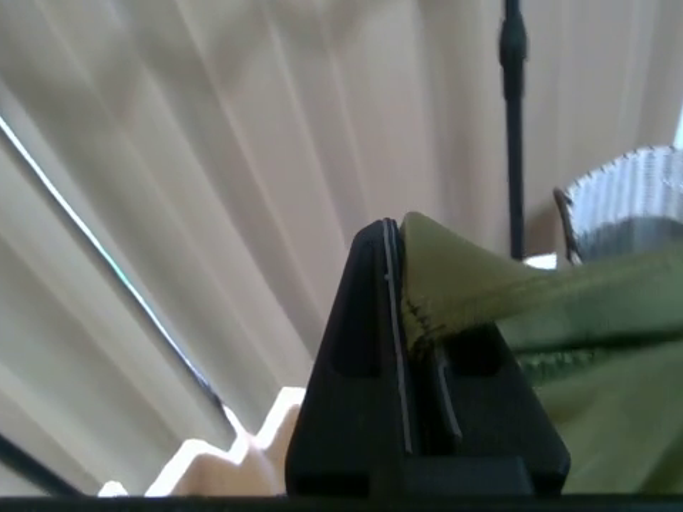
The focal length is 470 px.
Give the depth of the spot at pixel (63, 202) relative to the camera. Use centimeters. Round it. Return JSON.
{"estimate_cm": 67}
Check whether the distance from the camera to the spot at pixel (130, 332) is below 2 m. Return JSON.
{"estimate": true}
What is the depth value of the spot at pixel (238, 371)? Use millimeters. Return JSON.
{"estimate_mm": 1024}
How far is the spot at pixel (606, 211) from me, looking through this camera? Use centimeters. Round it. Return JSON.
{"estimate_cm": 92}
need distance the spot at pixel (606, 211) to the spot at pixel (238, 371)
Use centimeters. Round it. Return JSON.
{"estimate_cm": 84}
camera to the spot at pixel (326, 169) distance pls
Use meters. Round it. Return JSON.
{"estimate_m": 0.82}
